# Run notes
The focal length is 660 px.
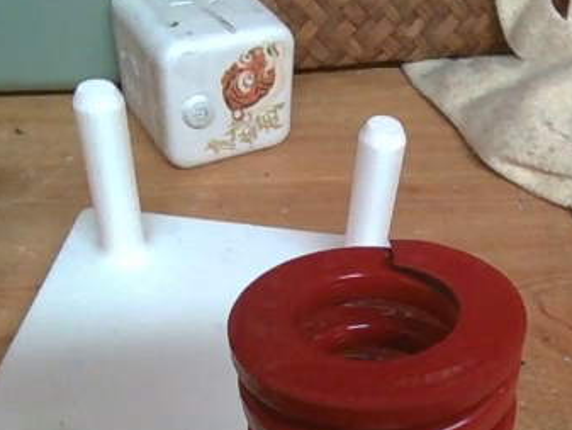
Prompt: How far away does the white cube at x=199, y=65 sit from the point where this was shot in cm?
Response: The camera is 26.3 cm from the white cube at x=199, y=65.

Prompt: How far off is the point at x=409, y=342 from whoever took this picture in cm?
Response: Depth: 8.3 cm.

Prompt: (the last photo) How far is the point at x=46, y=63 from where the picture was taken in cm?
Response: 31.3 cm.

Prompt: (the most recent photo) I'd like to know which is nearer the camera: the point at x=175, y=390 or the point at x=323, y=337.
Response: The point at x=323, y=337 is closer.

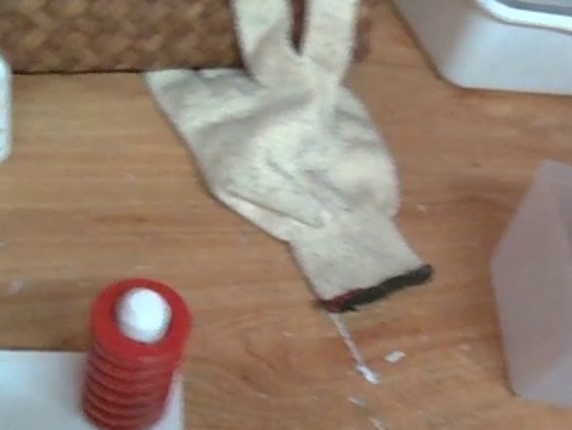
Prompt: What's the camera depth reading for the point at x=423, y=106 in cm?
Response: The point at x=423, y=106 sits about 46.3 cm away.

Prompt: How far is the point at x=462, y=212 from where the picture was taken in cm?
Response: That's 39.5 cm.

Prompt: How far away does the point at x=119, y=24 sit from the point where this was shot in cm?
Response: 35.5 cm.

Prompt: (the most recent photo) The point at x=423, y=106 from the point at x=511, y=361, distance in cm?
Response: Roughly 20.8 cm in a straight line.

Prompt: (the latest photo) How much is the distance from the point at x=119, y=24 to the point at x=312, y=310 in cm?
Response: Best guess: 17.3 cm.

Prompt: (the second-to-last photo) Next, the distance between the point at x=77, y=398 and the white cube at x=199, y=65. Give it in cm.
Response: About 13.1 cm.

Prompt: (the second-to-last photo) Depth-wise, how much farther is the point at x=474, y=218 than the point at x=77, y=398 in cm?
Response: 8.0 cm farther.

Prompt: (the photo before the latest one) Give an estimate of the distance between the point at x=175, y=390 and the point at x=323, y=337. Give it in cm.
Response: Roughly 12.5 cm in a straight line.

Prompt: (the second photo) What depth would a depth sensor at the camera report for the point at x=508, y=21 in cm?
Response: Close to 44.6 cm.

